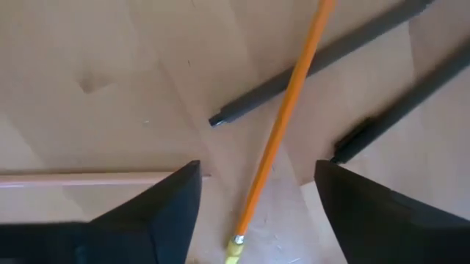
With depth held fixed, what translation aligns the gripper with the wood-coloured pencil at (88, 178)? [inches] left by 4.1, down by 1.0
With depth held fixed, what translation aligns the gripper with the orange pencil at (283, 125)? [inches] right by 0.7, up by 0.5
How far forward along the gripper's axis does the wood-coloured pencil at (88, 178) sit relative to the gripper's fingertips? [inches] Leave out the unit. 1.4
